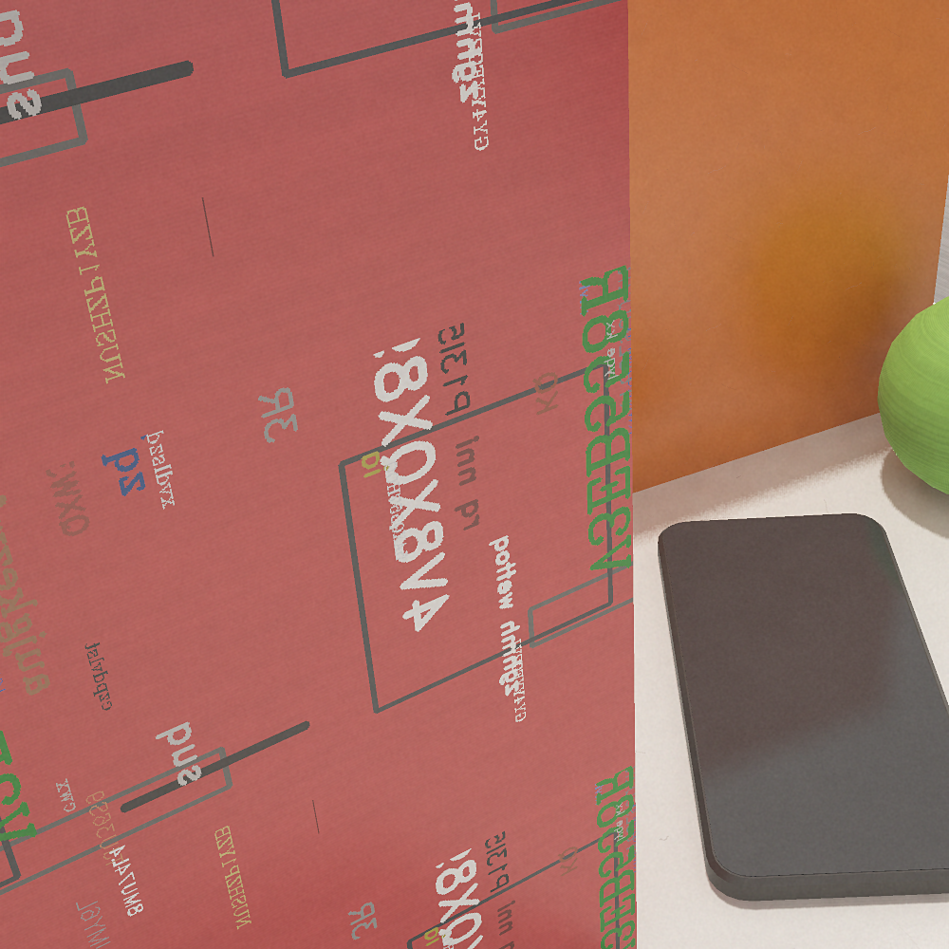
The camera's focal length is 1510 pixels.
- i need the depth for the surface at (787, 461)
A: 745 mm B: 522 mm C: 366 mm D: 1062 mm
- B
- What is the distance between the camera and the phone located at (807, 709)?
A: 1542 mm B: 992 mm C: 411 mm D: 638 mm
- C
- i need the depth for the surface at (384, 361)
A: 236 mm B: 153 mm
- A
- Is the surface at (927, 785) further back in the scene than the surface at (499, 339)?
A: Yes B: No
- A
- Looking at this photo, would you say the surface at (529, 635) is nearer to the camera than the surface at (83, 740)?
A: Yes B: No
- B
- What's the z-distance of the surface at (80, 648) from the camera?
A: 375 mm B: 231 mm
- B
